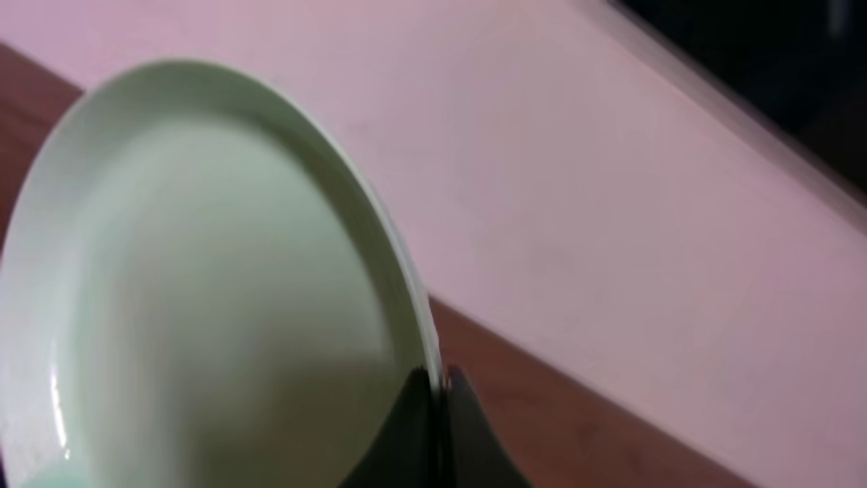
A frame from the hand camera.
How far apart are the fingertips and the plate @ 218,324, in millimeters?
67

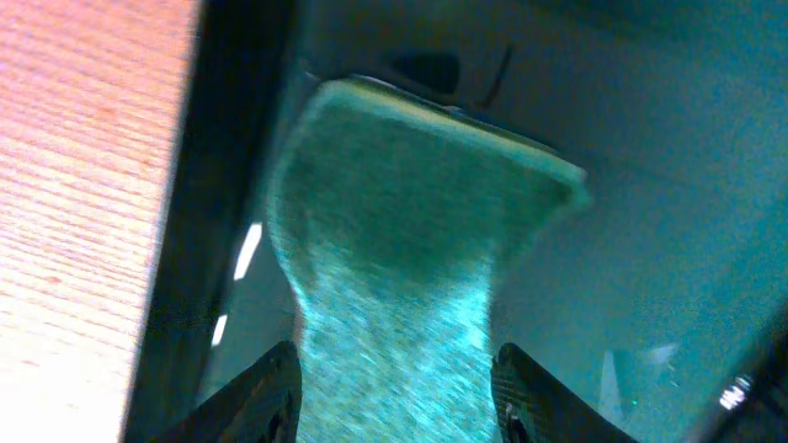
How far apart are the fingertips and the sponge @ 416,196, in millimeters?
40

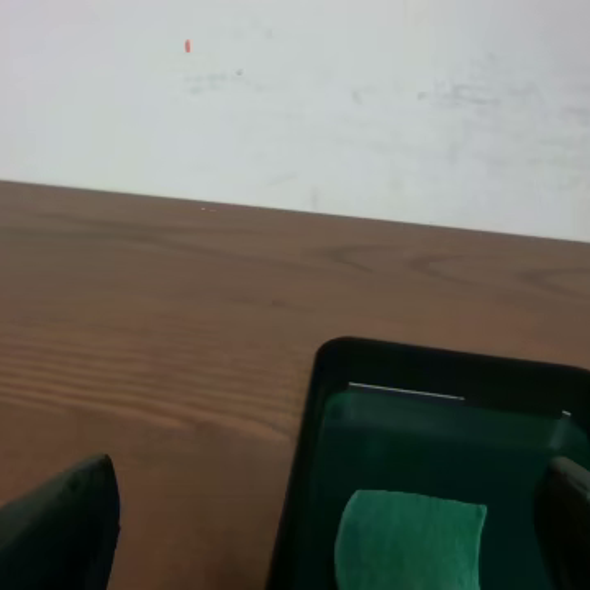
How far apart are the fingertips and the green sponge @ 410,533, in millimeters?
162

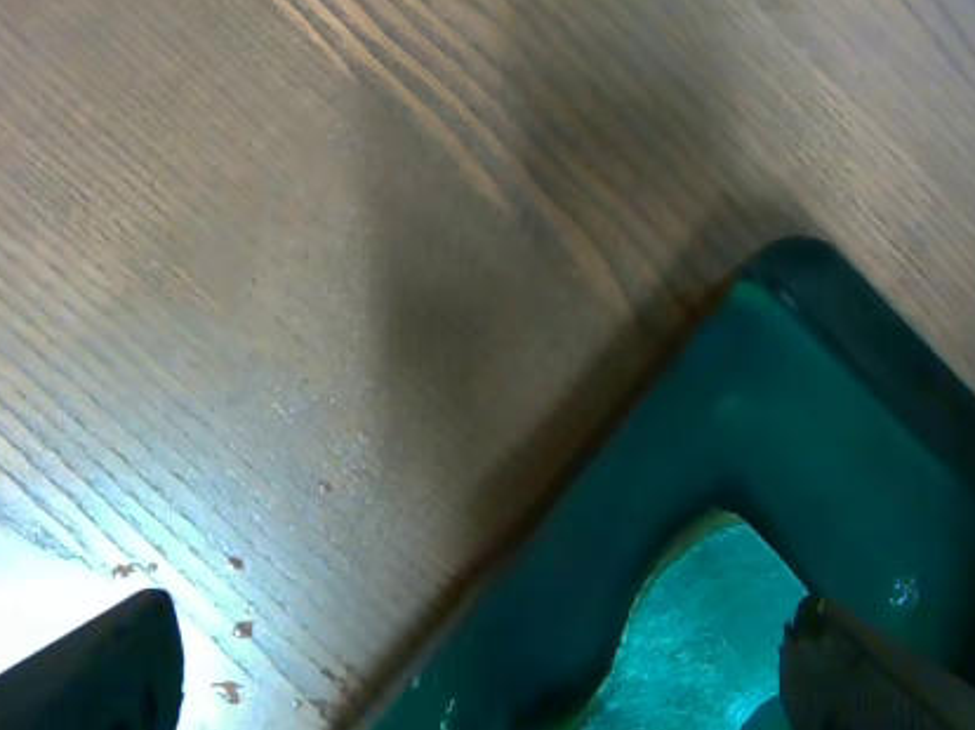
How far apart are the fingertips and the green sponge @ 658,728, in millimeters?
186

